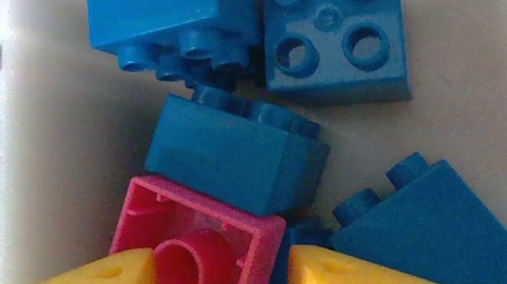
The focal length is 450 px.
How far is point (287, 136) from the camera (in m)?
0.091
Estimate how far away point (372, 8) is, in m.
0.095
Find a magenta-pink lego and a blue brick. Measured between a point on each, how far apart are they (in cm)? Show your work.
Magenta-pink lego: pixel (216, 251), depth ≈ 9.2 cm
Blue brick: pixel (335, 39), depth ≈ 9.8 cm
Difference across the image ≈ 5.1 cm
Depth difference = 9.8 − 9.2 = 0.6 cm
Total distance = √(difference across the image² + depth difference²) = √(5.1² + 0.6²) = 5.1 cm
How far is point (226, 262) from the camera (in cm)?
9.4
